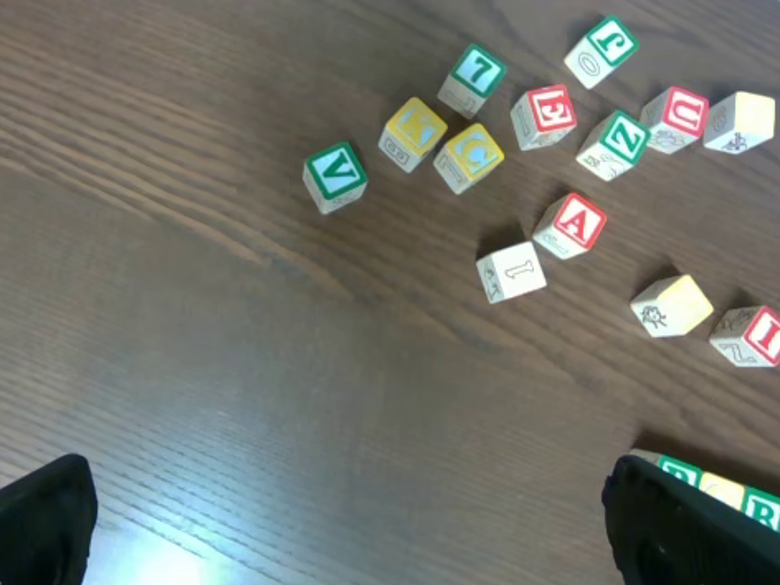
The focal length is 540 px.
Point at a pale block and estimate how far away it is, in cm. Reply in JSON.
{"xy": [741, 126], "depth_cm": 37.0}
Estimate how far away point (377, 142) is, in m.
0.369
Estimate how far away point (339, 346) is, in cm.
34.8
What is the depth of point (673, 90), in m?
0.367
